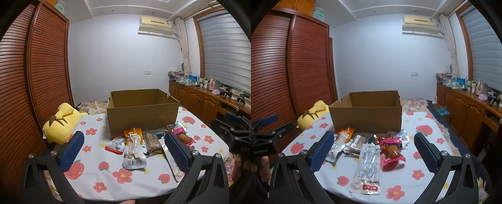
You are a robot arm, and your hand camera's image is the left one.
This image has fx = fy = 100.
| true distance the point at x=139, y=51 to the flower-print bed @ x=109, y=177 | 2.3 m. |
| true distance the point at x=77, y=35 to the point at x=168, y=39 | 2.2 m. |
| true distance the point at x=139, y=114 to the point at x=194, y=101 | 1.6 m. |
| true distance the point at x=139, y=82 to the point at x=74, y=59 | 1.6 m. |
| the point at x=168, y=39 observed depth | 1.9 m. |
